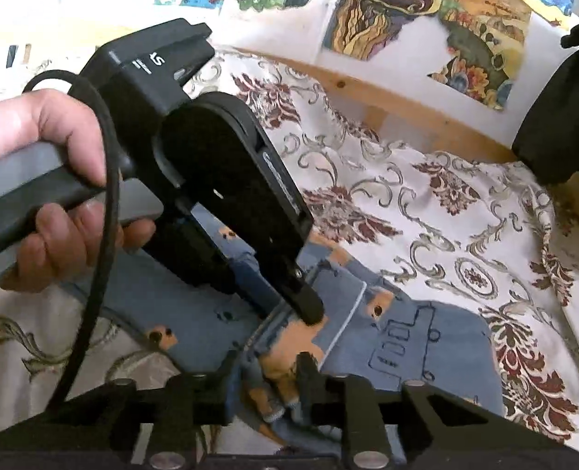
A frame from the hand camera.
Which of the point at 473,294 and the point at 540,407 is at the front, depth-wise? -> point at 540,407
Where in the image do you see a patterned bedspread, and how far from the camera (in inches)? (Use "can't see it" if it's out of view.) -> 428,199, 22.0 inches
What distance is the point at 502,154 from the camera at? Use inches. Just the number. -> 30.8
